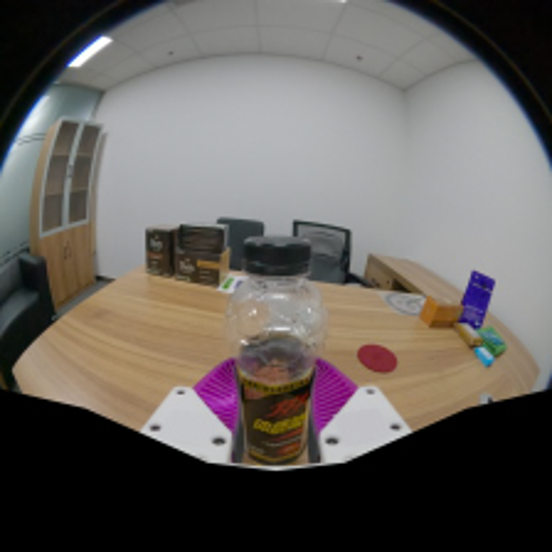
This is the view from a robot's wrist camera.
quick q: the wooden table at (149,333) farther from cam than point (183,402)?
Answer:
Yes.
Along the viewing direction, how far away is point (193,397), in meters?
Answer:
Approximately 0.085 meters.
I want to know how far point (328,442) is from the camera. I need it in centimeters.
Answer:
Approximately 5.9 centimeters.
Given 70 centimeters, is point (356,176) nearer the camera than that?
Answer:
No.
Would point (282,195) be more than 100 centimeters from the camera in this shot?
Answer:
Yes.
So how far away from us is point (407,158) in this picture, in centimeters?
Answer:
Approximately 152.8 centimeters.
